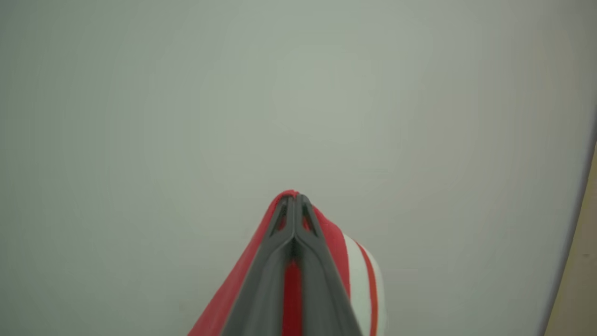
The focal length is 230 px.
Estimate the distance that separates the spot at pixel x=111, y=232 and the spot at pixel x=47, y=197. Measure in cm. Roughly is fine.
Answer:
15 cm
Estimate the distance that separates the spot at pixel x=354, y=62 and the spot at pixel x=241, y=239. Measure in cm. Roughly is fine.
Answer:
47 cm
Estimate the distance that separates the spot at pixel x=176, y=193 and the spot at pixel x=505, y=90. Measure in cm. Roughly is fine.
Answer:
80 cm
